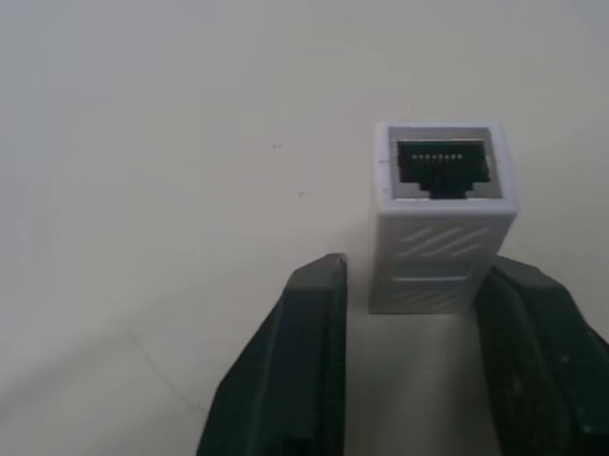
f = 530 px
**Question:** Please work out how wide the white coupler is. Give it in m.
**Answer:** 0.020

